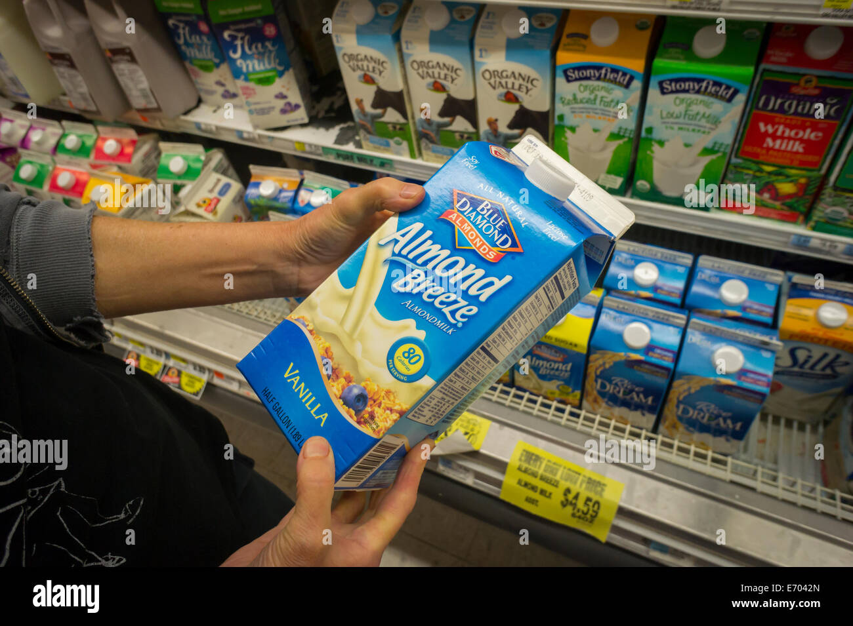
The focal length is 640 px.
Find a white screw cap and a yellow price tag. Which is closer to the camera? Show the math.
White screw cap: at (549, 179), depth: about 47.5 cm
Yellow price tag: at (560, 491), depth: about 66.2 cm
Compare the depths: 47.5 < 66.2
Answer: white screw cap
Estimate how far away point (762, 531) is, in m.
0.588
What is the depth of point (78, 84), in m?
0.851
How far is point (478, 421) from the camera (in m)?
0.714
